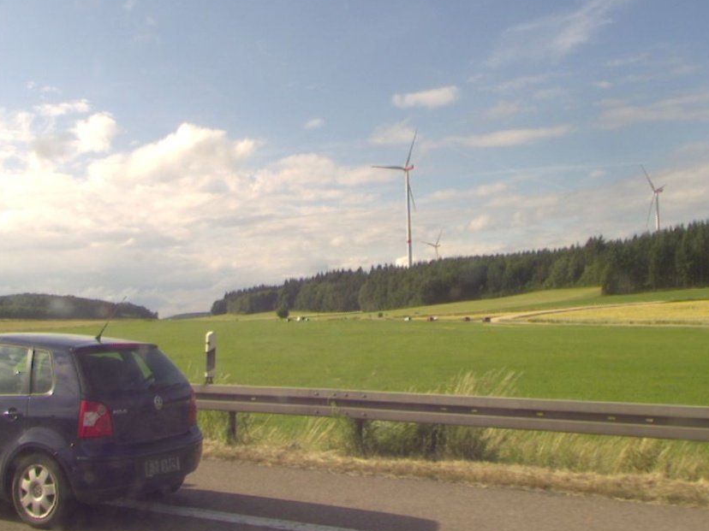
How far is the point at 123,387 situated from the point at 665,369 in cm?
4895

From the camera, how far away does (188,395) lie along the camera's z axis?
6.81 m

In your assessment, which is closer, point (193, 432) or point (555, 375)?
point (193, 432)

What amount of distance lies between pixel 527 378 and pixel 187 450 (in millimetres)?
42351

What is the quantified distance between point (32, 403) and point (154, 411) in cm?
93

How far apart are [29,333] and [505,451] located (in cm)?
584

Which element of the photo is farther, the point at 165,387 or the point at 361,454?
the point at 361,454

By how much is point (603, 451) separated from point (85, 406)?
8.64 meters

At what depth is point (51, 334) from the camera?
22.5ft

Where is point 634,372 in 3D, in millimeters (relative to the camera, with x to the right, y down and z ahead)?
(15986, 6001, 50656)

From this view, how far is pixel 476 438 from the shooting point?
9.81m

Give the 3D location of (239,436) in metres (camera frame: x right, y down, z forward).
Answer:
(-1.41, 2.00, 10.06)

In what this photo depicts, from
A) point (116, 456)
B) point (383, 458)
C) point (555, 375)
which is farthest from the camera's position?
point (555, 375)

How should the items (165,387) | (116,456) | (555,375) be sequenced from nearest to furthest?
(116,456), (165,387), (555,375)

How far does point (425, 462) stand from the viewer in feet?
30.2

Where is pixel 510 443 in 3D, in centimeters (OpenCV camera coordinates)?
(183, 203, 1015)

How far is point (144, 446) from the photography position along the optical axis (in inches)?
242

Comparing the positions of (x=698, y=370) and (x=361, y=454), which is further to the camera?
(x=698, y=370)

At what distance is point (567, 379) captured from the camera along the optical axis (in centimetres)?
4629

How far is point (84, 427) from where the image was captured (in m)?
5.85

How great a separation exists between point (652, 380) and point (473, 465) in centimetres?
3800

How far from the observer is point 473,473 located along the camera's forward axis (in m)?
8.31

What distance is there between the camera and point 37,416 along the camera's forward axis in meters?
6.04
